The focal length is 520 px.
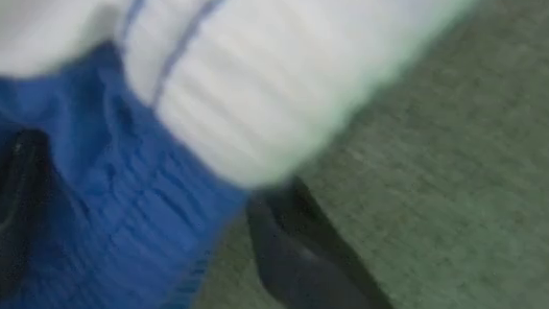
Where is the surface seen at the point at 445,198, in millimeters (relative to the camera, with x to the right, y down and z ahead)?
(27, 7, 96)

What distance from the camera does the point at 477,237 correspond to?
0.321 feet

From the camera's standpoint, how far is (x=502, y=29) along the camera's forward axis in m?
0.083

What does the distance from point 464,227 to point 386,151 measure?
0.018 m

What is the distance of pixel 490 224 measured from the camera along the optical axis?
0.317ft

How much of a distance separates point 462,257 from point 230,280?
0.041 metres

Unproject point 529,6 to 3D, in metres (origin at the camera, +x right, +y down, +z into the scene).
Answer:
(0.036, -0.021, 0.082)

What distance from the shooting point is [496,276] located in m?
0.100

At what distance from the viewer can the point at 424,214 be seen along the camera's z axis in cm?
9.7

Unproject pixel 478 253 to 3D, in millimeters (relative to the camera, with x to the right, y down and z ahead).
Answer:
(32, 16, 99)

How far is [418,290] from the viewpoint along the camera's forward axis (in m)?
0.103

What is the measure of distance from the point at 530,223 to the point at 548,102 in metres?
0.020

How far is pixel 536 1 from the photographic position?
81 millimetres

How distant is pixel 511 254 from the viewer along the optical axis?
3.86 inches

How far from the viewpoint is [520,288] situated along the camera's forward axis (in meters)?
0.101
